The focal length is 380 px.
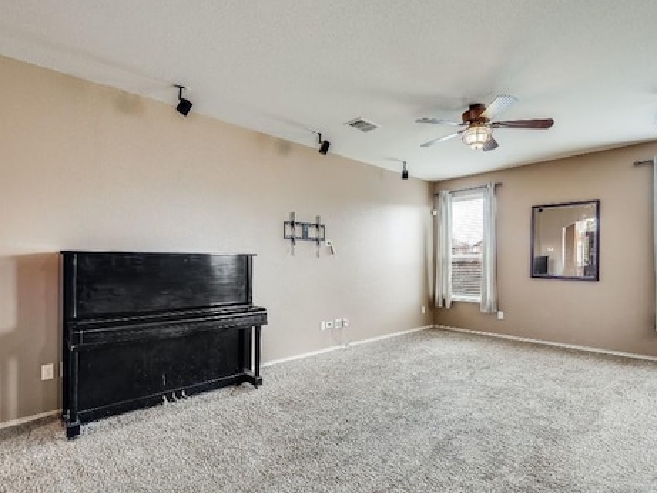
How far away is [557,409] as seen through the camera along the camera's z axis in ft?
9.37

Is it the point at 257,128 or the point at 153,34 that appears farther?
the point at 257,128

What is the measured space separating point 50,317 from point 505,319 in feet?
18.0

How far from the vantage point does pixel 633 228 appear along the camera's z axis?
4443 mm

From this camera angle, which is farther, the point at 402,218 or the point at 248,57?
the point at 402,218

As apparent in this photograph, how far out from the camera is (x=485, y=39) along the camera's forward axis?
8.03 feet

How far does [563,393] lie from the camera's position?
3198 millimetres

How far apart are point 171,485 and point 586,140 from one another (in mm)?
5171

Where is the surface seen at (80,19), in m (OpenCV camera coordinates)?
(-1.47, -1.34, 2.37)

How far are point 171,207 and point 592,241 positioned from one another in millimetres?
5016

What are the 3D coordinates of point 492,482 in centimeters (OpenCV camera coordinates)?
(87, 126, 191)

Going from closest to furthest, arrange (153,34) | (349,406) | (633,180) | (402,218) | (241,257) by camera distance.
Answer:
(153,34) → (349,406) → (241,257) → (633,180) → (402,218)

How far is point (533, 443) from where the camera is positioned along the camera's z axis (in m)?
2.32

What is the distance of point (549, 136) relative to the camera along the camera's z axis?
4.22 m

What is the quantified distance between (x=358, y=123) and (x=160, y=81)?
184 centimetres

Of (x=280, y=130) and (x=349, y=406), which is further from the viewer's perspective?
(x=280, y=130)

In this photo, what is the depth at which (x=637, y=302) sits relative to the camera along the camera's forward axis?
14.4ft

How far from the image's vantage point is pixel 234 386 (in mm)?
3505

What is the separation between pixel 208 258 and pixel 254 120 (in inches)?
59.0

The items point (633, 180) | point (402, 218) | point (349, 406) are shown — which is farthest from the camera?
point (402, 218)

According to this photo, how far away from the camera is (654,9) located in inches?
84.2

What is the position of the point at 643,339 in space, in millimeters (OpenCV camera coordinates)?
(3771, 1125, 4328)

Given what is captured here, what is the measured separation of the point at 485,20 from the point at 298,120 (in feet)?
6.68
